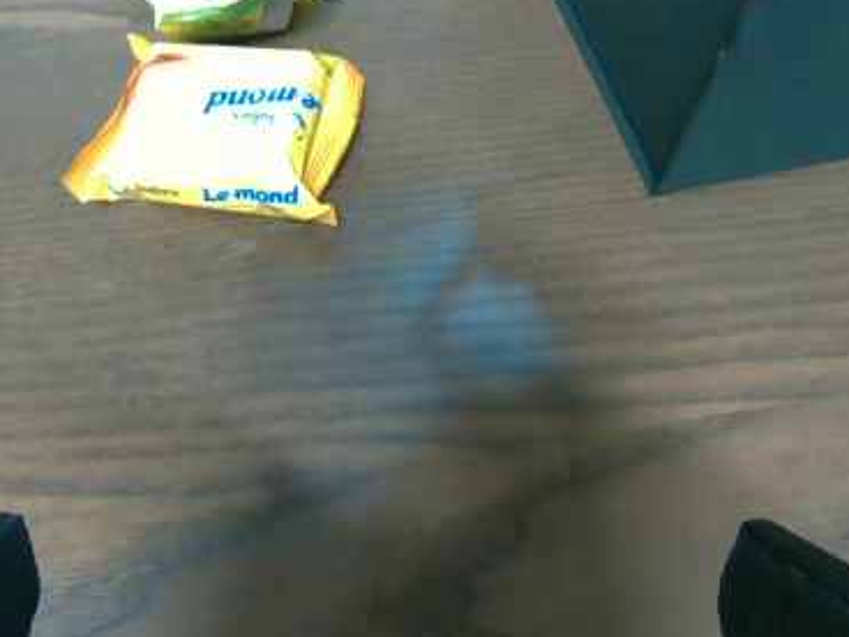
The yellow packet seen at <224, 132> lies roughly 0.151 metres from the fingertips.
